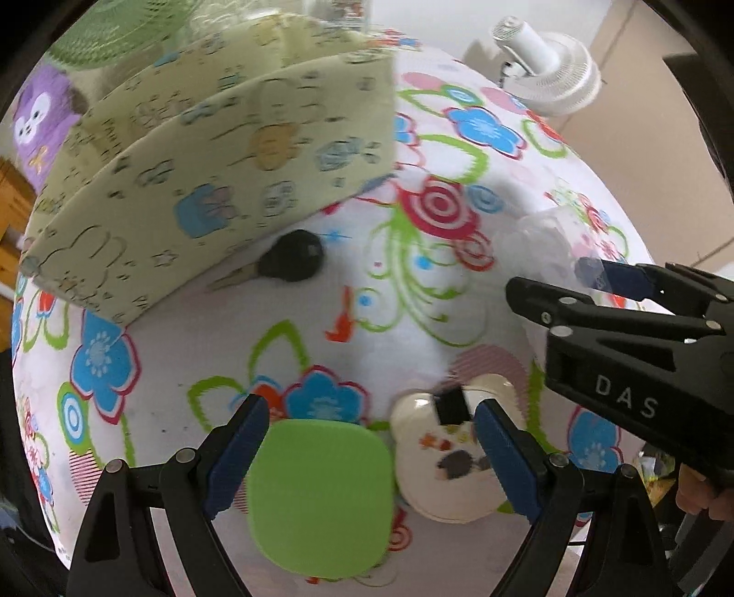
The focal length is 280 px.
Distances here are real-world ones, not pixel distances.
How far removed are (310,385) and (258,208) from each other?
93 millimetres

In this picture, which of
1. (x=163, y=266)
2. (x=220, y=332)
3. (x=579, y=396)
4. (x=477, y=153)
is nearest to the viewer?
(x=579, y=396)

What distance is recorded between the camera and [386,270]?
15.6cm

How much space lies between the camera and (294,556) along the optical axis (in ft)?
0.337

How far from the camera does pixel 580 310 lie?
0.077m

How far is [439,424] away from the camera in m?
0.129

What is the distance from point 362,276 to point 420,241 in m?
0.043

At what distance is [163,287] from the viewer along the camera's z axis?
0.128 m

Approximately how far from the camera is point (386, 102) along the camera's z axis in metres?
0.102

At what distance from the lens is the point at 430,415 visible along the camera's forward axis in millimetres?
131

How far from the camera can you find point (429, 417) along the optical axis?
130mm

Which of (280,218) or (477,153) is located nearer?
(280,218)

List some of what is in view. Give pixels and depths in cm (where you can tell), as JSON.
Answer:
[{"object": "black-headed key", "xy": [293, 261], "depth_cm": 14.8}, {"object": "clear box", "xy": [545, 243]}, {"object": "pale green patterned storage box", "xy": [206, 160], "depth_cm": 8.3}, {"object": "cream bear-shaped case", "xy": [440, 478], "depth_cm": 12.1}]

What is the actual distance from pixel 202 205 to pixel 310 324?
0.265 feet

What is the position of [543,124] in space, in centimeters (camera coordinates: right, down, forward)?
(20.7, -23.3, 22.7)

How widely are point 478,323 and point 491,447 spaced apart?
0.078 meters

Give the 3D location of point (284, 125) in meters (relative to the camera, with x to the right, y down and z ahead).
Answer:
(-0.034, -0.078, 0.089)
